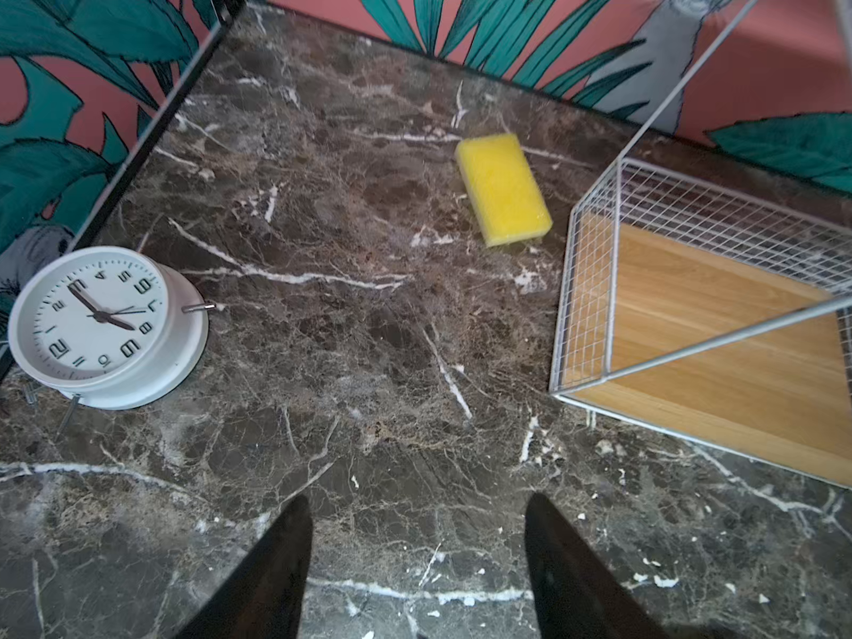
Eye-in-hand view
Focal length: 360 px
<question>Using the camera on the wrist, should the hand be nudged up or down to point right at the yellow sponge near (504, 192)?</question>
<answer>up</answer>
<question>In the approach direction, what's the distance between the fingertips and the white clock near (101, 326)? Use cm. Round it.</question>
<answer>17 centimeters</answer>
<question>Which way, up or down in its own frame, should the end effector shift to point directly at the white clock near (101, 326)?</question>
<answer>down</answer>
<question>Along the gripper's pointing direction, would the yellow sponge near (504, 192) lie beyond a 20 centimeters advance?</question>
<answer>yes</answer>
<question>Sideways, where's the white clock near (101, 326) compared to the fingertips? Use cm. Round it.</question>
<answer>left: 23 centimeters</answer>
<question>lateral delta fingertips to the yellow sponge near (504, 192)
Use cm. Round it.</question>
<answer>right: 9 centimeters</answer>
